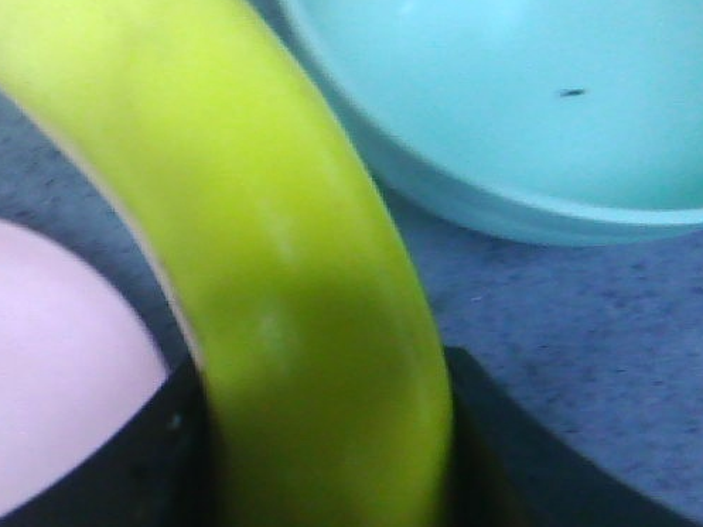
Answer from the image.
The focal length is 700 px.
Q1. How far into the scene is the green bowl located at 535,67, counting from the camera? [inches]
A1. 10.6in

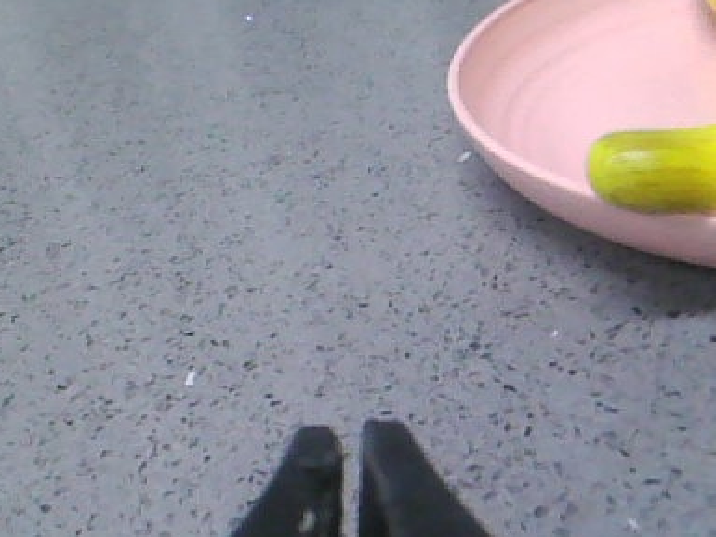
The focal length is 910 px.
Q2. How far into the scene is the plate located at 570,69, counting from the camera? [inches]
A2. 12.5in

